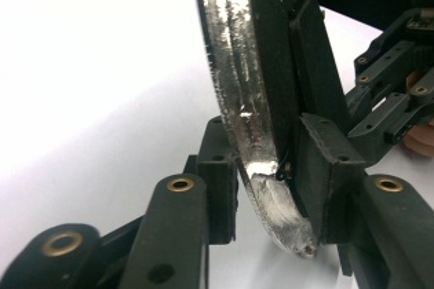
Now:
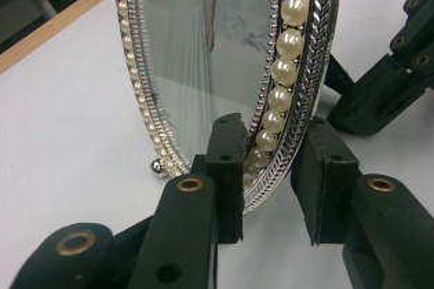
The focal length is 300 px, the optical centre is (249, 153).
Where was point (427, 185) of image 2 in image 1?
hidden
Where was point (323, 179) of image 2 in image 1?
on the gripper
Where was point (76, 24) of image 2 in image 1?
out of view
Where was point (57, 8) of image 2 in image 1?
out of view
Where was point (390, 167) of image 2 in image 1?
hidden
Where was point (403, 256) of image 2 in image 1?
on the gripper
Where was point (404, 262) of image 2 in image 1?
on the gripper
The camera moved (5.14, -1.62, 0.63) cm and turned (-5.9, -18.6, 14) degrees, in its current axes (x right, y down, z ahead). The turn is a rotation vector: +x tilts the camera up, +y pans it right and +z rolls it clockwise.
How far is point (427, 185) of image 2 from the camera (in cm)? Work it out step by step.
Match in image 1: hidden, so can't triangulate
Depth ≈ 15.3 cm
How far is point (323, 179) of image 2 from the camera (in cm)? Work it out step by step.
Match in image 1: it moves with the camera, so can't triangulate
Depth ≈ 8.1 cm
